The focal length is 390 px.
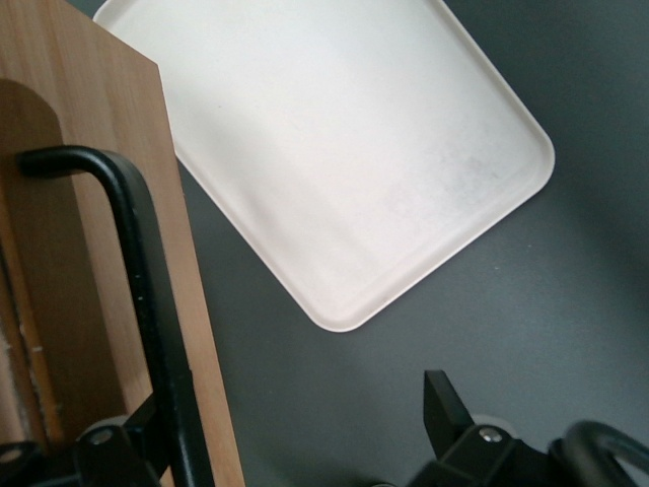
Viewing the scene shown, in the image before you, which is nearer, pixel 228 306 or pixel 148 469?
pixel 148 469

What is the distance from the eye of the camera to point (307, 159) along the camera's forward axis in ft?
1.21

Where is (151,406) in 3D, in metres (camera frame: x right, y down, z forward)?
(-0.053, 0.049, 0.116)

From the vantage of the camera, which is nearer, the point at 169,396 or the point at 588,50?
the point at 169,396

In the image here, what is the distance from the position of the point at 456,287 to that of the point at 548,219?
0.10m

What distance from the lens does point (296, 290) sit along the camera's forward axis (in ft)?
1.27

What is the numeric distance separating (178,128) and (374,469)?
40.0 cm

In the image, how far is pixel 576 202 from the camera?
351 millimetres

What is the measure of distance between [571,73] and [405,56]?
0.14 meters

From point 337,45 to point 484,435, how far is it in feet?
1.13

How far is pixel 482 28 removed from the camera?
33.8 centimetres

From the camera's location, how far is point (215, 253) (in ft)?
1.28

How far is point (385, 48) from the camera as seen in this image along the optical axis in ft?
1.14

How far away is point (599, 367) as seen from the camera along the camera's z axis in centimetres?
37.1

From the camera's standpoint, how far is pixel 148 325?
111 millimetres

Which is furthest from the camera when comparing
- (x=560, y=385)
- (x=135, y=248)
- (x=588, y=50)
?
(x=560, y=385)

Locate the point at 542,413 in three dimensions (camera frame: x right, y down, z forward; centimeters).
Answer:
(21.0, 16.8, 38.2)

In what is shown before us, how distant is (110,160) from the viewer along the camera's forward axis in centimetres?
11.2

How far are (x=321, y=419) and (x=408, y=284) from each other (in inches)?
6.67

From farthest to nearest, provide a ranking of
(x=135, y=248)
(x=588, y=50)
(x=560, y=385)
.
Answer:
(x=560, y=385), (x=588, y=50), (x=135, y=248)

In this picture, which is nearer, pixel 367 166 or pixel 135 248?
pixel 135 248

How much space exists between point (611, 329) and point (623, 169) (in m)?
0.15

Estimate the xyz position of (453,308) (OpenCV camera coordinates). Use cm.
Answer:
(12.0, 6.3, 37.6)
